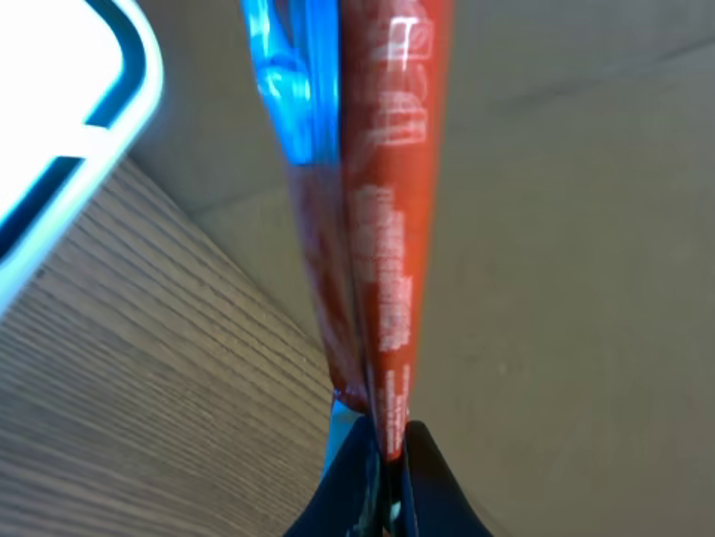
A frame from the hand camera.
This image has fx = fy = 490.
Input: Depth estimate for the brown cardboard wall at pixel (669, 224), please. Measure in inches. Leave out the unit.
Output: 8.4
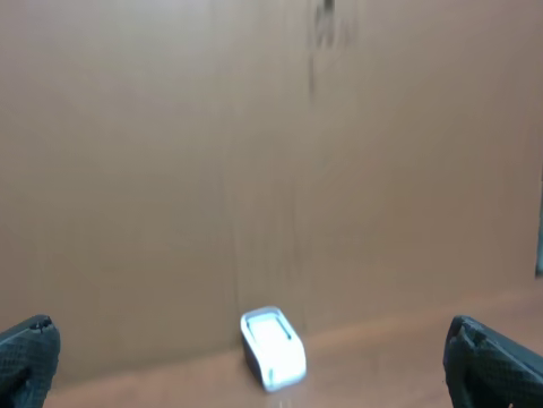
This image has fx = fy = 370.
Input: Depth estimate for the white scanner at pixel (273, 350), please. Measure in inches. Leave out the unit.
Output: 26.5
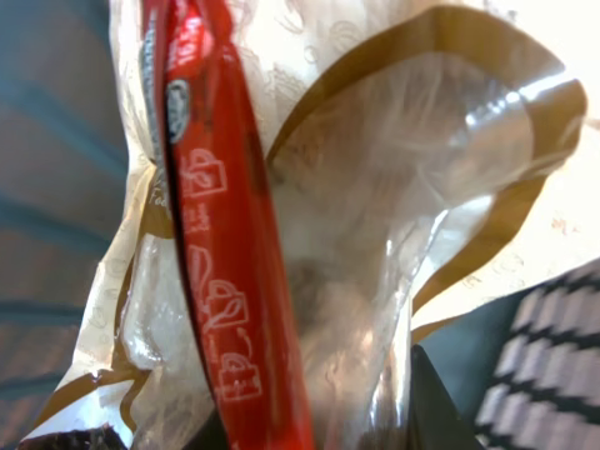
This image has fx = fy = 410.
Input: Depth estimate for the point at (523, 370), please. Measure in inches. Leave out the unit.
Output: 10.0
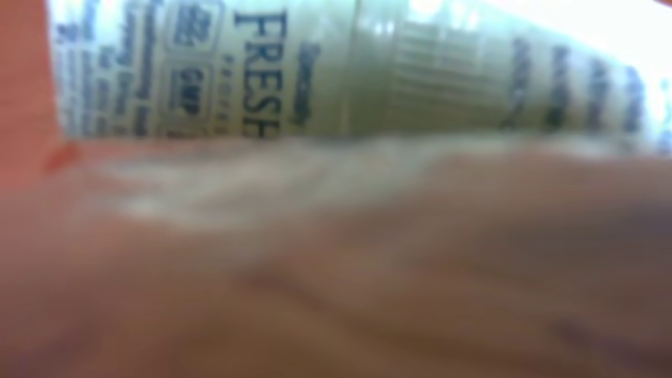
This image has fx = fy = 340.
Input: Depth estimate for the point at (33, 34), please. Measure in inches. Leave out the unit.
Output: 13.3
